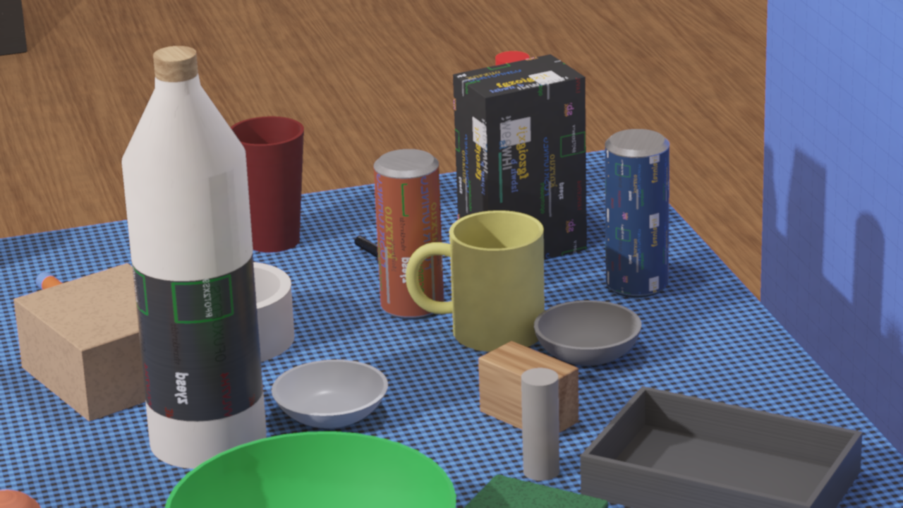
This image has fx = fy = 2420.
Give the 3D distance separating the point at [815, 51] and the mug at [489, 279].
approximately 0.47 meters

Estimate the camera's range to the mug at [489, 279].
approximately 1.91 meters

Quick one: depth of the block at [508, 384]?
approximately 1.82 meters

